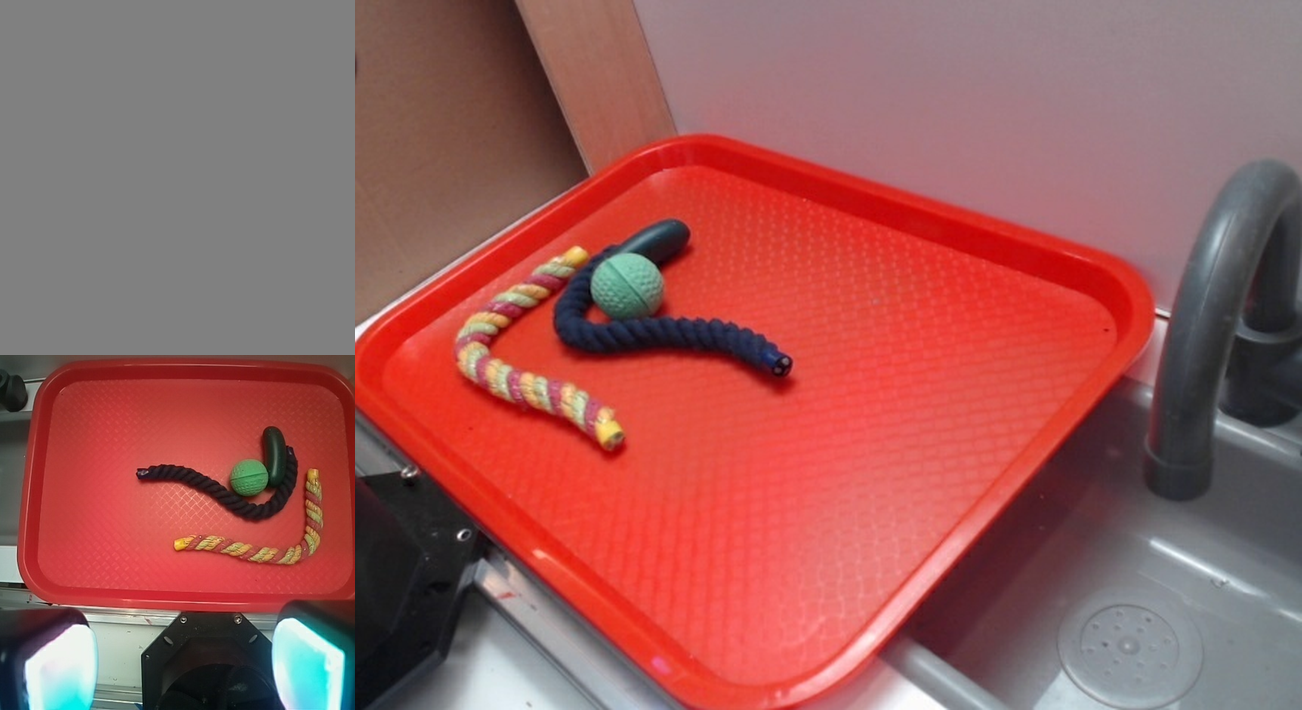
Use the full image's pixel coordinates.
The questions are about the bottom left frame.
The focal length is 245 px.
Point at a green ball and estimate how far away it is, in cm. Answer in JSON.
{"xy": [249, 477], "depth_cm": 25.7}
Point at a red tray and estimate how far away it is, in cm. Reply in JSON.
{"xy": [99, 503], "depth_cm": 30.0}
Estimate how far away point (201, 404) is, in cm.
30.4
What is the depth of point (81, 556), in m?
0.295
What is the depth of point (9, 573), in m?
0.311
